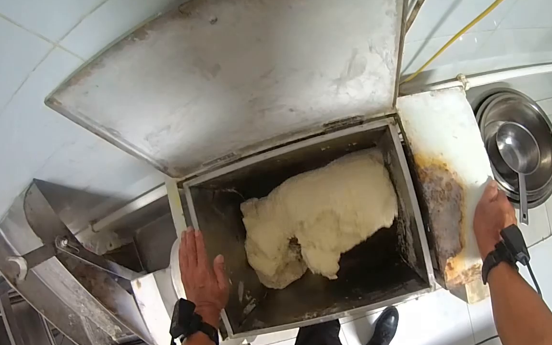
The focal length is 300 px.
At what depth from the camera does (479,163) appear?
44.1 cm

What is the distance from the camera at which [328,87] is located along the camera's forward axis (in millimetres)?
411

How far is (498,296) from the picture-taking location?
0.968 feet

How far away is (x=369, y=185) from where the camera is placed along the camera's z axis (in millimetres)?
571

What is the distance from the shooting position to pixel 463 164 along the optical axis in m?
0.448

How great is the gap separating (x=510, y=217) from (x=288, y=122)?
41.8 centimetres

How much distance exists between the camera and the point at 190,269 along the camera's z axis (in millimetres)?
501

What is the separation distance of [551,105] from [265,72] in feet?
5.455

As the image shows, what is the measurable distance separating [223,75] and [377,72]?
211mm

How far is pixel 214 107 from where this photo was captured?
0.403 meters

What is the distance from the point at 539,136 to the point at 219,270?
0.973 meters

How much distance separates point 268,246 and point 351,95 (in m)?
0.391

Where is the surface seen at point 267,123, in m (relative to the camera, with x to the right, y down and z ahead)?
(-0.015, -0.079, 0.470)

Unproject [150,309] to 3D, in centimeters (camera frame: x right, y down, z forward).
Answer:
(-27.5, 27.0, 53.2)

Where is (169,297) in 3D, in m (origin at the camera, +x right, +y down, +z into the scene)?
(-0.236, 0.253, 0.559)

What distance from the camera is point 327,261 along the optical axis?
2.024ft

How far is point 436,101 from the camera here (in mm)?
471
